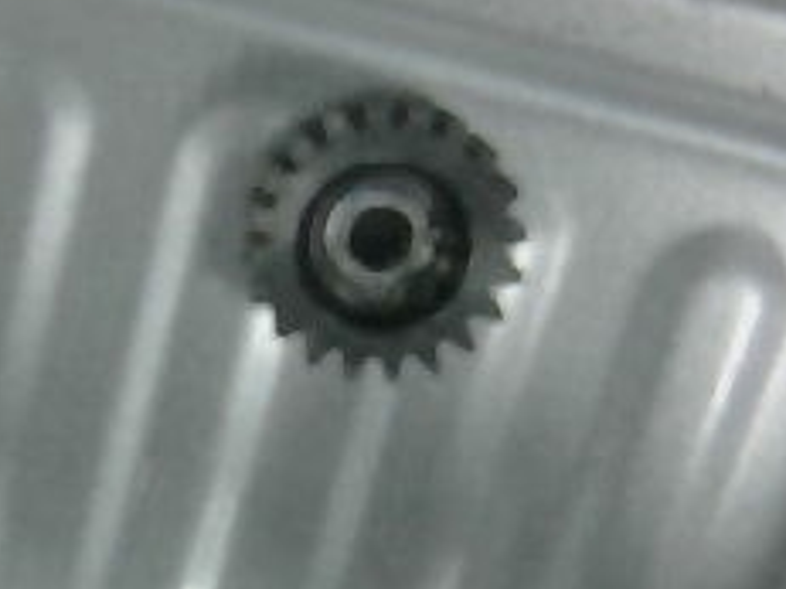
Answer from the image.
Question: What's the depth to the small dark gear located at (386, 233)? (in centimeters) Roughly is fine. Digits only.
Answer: 12

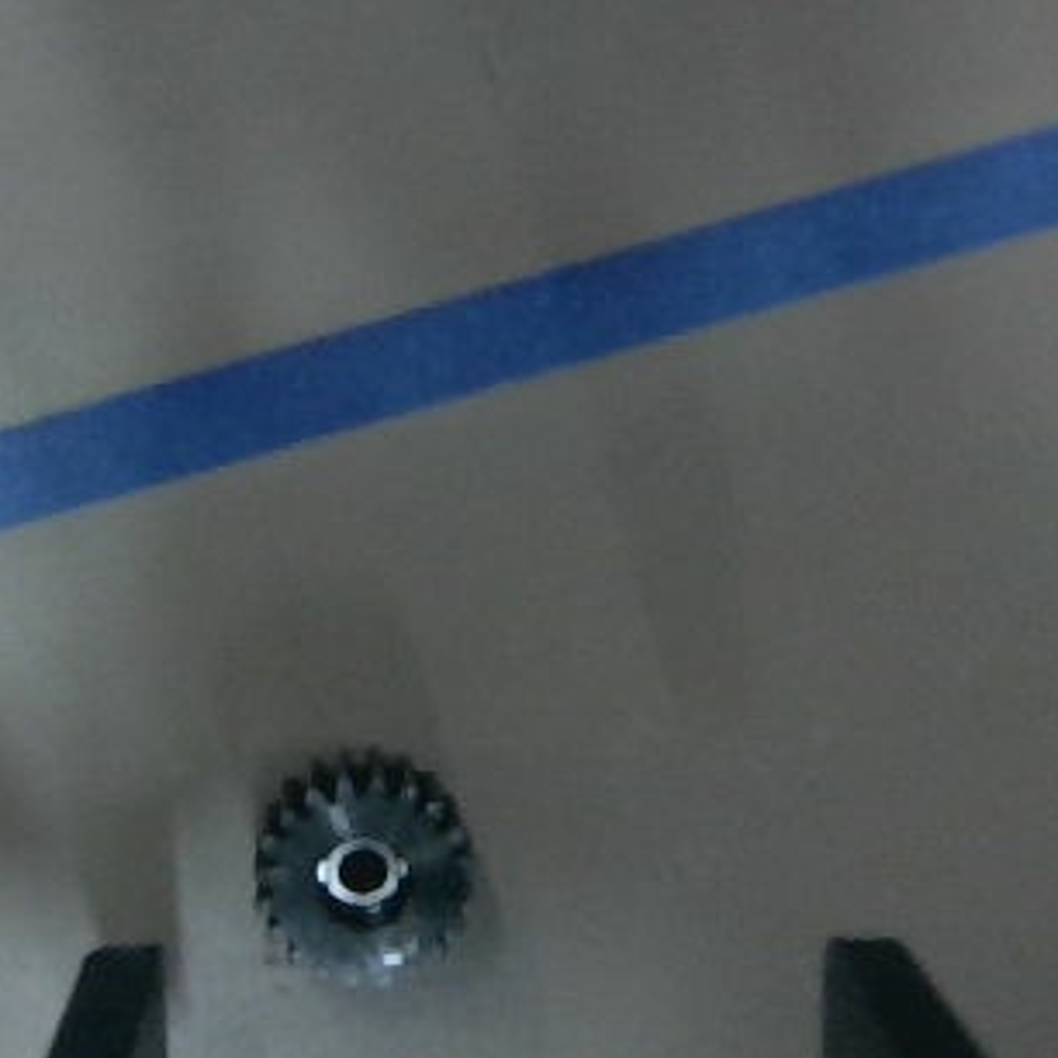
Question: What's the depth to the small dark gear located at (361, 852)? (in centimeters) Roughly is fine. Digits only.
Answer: 18

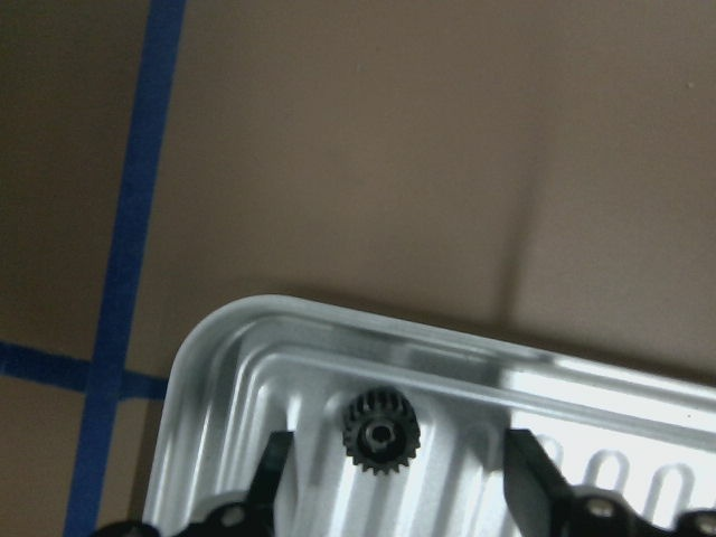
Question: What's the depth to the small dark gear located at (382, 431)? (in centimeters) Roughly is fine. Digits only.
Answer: 14

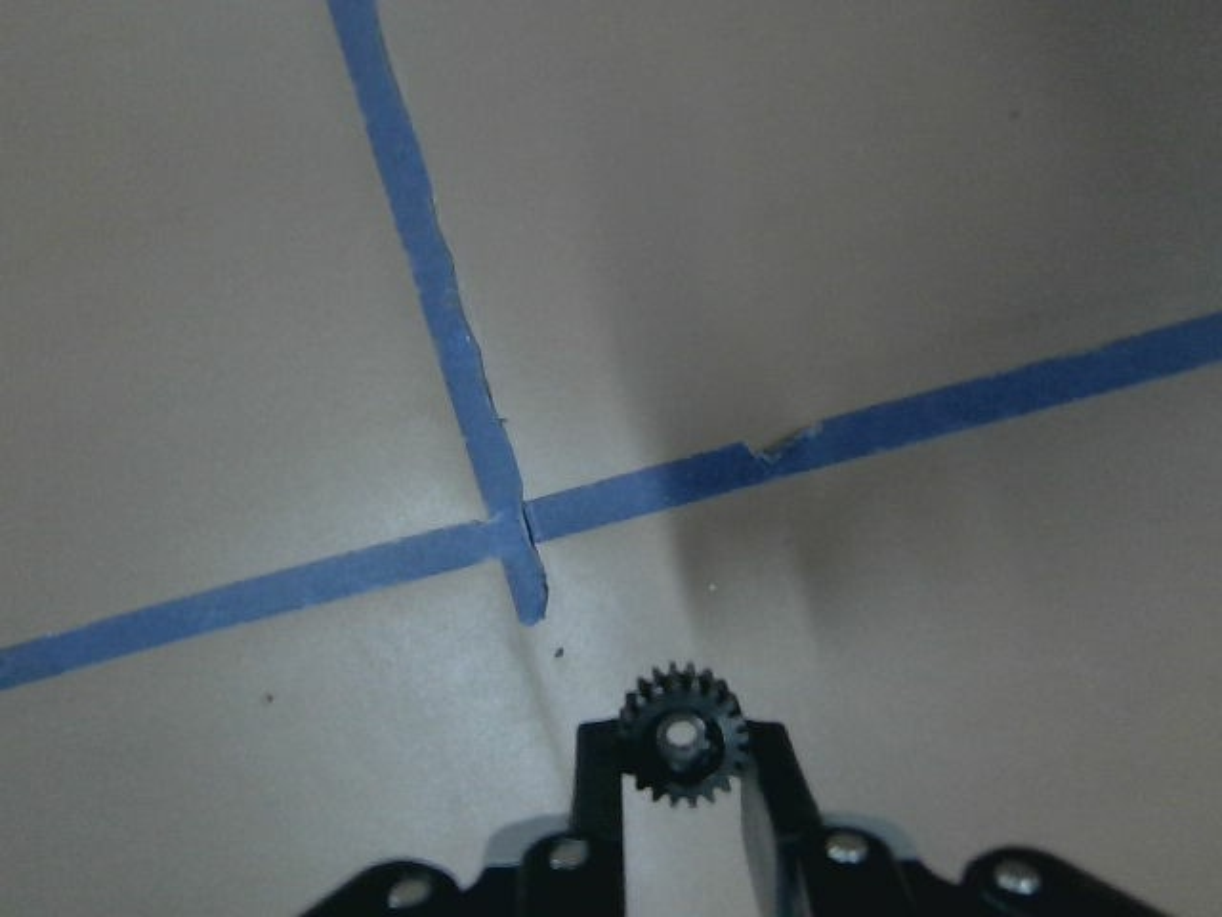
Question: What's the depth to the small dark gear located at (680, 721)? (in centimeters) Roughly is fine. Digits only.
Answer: 15

